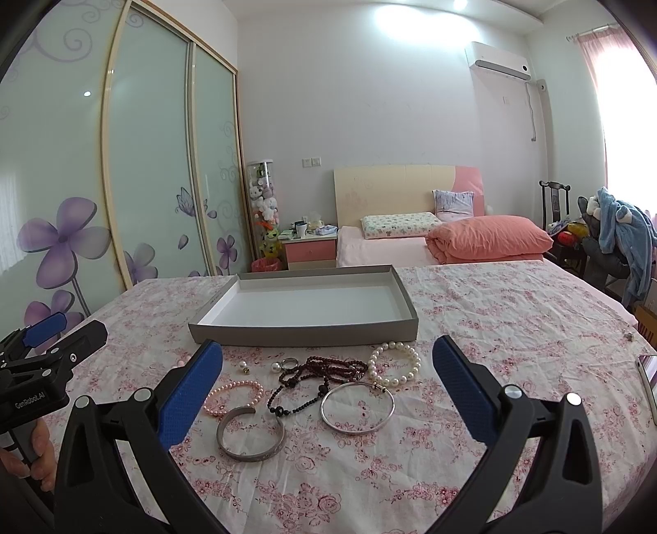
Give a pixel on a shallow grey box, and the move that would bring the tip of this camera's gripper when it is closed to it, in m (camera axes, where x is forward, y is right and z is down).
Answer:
[304, 335], offset (0.186, -0.032, 0.051)

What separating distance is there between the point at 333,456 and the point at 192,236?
1.66m

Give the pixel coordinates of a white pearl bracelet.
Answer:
(393, 363)

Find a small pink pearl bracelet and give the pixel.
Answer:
(232, 396)

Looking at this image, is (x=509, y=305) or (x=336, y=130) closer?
(x=509, y=305)

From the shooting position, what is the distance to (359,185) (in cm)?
222.7

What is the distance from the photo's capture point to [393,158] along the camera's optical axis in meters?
2.19

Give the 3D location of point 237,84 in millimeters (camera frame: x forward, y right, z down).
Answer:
(1985, -932, -1866)

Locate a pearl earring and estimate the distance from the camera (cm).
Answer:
(243, 367), 28.2 cm

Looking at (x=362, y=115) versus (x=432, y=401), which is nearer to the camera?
(x=432, y=401)

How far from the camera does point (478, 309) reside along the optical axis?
35.8cm

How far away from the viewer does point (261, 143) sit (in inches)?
86.92

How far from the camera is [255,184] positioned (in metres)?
2.16

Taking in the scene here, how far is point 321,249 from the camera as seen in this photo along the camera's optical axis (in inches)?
84.43

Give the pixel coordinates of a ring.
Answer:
[289, 362]

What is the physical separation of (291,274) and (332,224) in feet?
6.44

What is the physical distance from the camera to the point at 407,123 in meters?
2.06

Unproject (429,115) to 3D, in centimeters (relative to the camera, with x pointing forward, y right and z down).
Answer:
(200.9, 99.2, -147.7)

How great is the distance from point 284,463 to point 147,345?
31.4 cm

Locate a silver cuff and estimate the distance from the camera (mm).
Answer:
(250, 433), 195 mm

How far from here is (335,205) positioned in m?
2.38

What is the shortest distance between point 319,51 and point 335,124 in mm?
871

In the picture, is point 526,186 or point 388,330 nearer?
point 388,330
